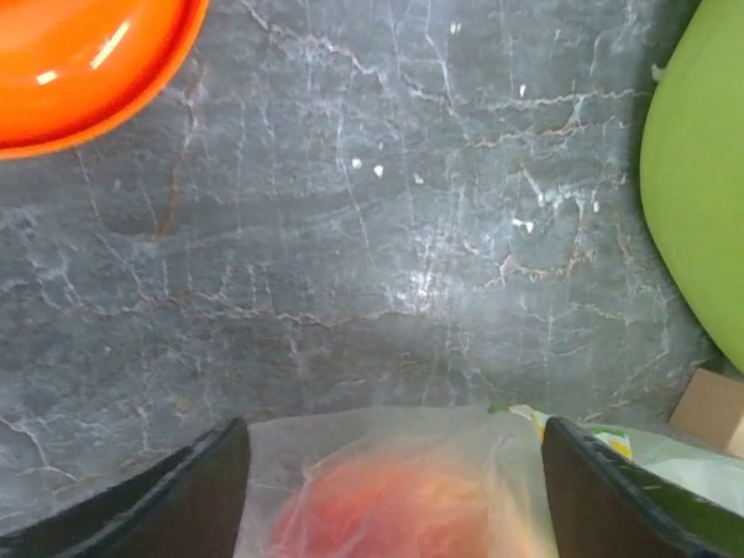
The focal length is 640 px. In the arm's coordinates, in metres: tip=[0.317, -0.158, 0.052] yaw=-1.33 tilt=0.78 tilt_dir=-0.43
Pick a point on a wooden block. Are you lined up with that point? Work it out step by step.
Wooden block: at (727, 412)
Spot straight below the gripper: (316, 378)
Gap right in the picture: about 0.181 m
Gap up in the picture: about -0.043 m
Picture right, in the arm's axes = (cos(yaw), sin(yaw)) = (cos(-1.33), sin(-1.33)) = (0.238, -0.971)
Picture up, in the arm's axes = (-sin(yaw), cos(yaw)) = (0.971, 0.238)
Move = gap right * picture right + gap up * picture up = 0.181 * (0.238, -0.971) + (-0.043) * (0.971, 0.238) = (0.001, -0.186) m
New position = tip + move = (0.317, -0.158) + (0.001, -0.186) = (0.318, -0.344) m
Length of the move = sqrt(0.001^2 + (-0.186)^2) = 0.186 m
Lined up (within 0.02 m)? 0.186 >= 0.02, so no
